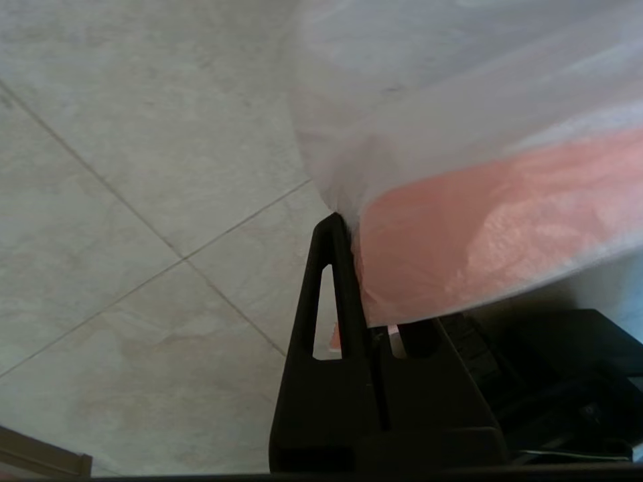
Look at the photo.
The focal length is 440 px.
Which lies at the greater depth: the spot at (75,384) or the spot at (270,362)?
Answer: The spot at (270,362), I'd say.
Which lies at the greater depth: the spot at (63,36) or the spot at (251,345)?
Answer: The spot at (251,345), I'd say.
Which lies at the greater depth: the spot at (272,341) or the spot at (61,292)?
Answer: The spot at (272,341), I'd say.
